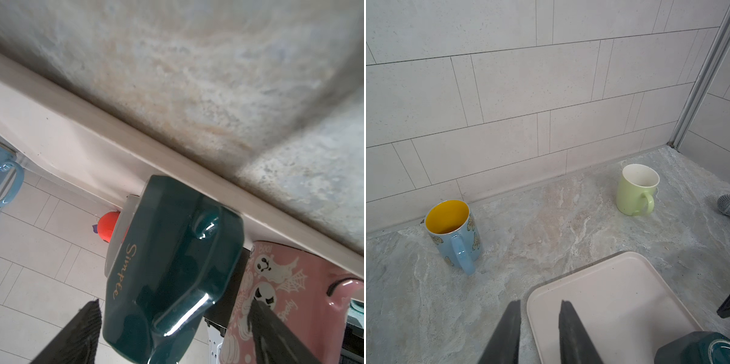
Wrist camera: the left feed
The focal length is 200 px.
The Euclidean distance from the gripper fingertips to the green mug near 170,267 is 3.1 centimetres.
